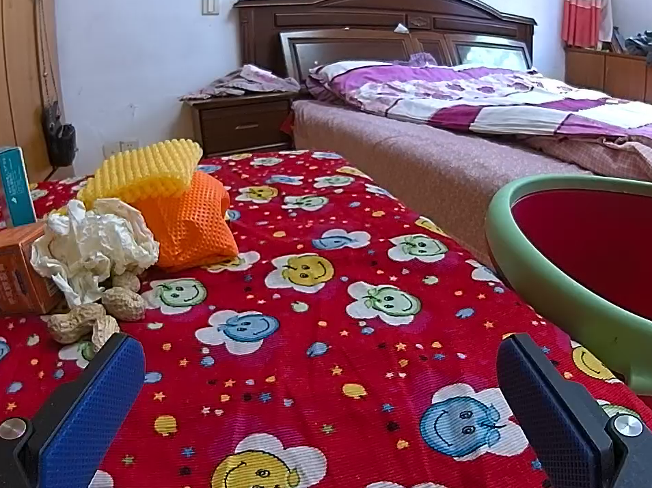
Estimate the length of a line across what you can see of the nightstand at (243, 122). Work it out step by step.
Real span ~ 42.2 cm
Opposite edges: (194, 130), (290, 116)
Span in the image = sqrt((290 - 194)**2 + (130 - 116)**2) = 97 px
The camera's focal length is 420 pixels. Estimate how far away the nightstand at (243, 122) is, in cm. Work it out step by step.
Distance = focal length * real span / span in the image = 420 * 42.2 / 97 = 182.7 cm
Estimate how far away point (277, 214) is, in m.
0.334
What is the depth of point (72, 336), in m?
0.178
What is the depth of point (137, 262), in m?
0.219
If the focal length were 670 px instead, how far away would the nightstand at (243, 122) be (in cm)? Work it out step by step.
Distance = focal length * real span / span in the image = 670 * 42.2 / 97 = 291.5 cm
